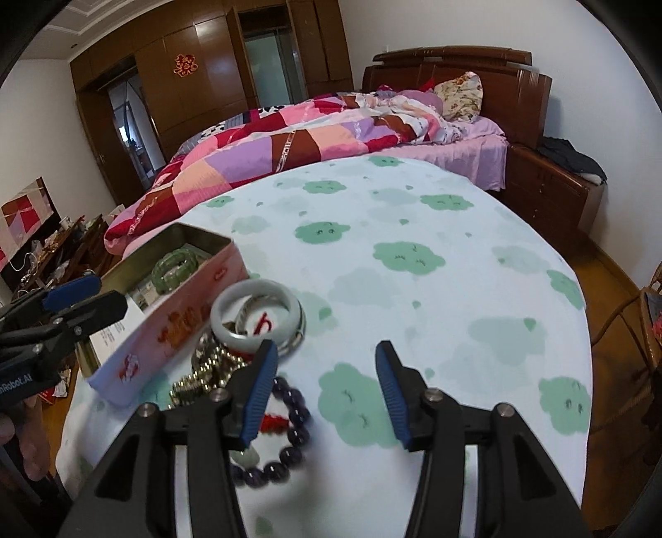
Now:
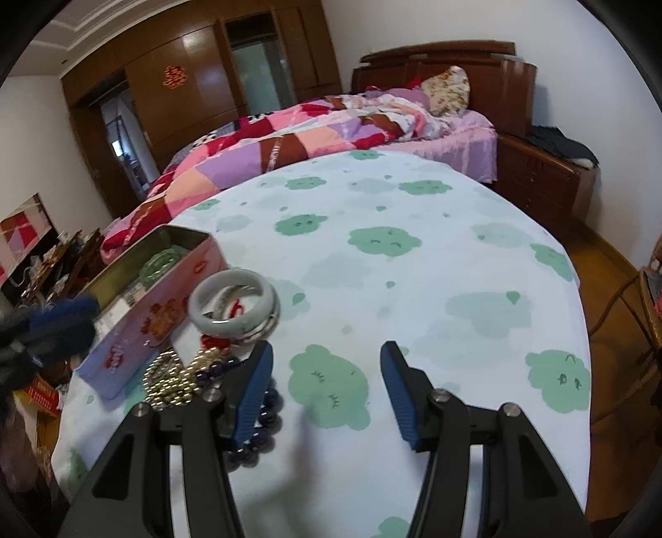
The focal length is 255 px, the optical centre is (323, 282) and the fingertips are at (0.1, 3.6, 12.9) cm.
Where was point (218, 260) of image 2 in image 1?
[239, 267]
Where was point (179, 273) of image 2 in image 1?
[199, 280]
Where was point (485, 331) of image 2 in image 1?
[504, 357]
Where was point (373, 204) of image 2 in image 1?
[396, 217]
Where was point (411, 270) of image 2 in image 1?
[435, 291]
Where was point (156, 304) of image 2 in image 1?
[174, 313]
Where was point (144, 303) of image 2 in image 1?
[162, 312]
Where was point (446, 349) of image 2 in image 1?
[468, 372]
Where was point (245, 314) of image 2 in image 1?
[273, 330]
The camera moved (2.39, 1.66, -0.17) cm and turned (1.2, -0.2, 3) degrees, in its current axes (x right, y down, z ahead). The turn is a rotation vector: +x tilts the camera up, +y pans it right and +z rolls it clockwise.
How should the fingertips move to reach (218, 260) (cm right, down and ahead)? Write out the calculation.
Same point in image 1: (239, 267)
Lens distortion: too large to triangulate
Depth ~ 24.3 cm
Right of the camera ~ -10.6 cm
Down from the camera ~ -2.2 cm
Offset = (right, down, depth) - fingertips = (-10.6, -2.2, 24.3) - (0.1, 3.6, 12.9) = (-10.7, -5.8, 11.4) cm
Between the fingers? no
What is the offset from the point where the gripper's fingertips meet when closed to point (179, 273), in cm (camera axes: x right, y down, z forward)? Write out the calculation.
Same point in image 1: (199, 280)
Lens distortion: too large to triangulate
Depth ~ 20.6 cm
Right of the camera ~ -13.1 cm
Down from the camera ~ -0.8 cm
Offset = (right, down, depth) - fingertips = (-13.1, -0.8, 20.6) - (0.1, 3.6, 12.9) = (-13.2, -4.4, 7.7) cm
Between the fingers? no
